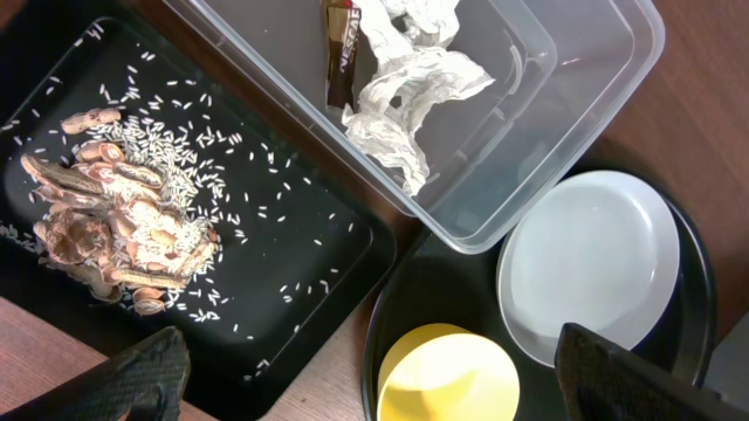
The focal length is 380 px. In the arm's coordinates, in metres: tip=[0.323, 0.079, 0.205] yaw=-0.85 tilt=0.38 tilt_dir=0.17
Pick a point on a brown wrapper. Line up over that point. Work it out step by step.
Brown wrapper: pixel (339, 71)
Going straight down, the gripper lands at: (320, 218)
Error right in the image: about 0.012 m
Error up in the image: about 0.104 m
Image right, in the arm's axes = (cos(yaw), sin(yaw)) = (cos(-0.85), sin(-0.85)) = (0.660, -0.751)
Image up, in the arm's axes = (-sin(yaw), cos(yaw)) = (0.751, 0.660)
Move = error right * image right + error up * image up = 0.012 * (0.660, -0.751) + 0.104 * (0.751, 0.660) = (0.086, 0.060) m
New position = tip + move = (0.323, 0.079) + (0.086, 0.060) = (0.409, 0.139) m
Length of the move = sqrt(0.086^2 + 0.060^2) = 0.105 m
Lined up before moving (within 0.02 m)? 0.105 >= 0.02, so no
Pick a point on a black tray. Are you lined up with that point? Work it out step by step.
Black tray: pixel (442, 280)
Going straight down, the gripper lands at: (320, 218)
Error right in the image: about 0.107 m
Error up in the image: about -0.057 m
Image right, in the arm's axes = (cos(yaw), sin(yaw)) = (cos(-0.85), sin(-0.85)) = (0.660, -0.751)
Image up, in the arm's axes = (-sin(yaw), cos(yaw)) = (0.751, 0.660)
Move = error right * image right + error up * image up = 0.107 * (0.660, -0.751) + (-0.057) * (0.751, 0.660) = (0.028, -0.118) m
New position = tip + move = (0.323, 0.079) + (0.028, -0.118) = (0.351, -0.039) m
Length of the move = sqrt(0.028^2 + (-0.118)^2) = 0.121 m
Lined up (within 0.02 m)? 0.121 >= 0.02, so no
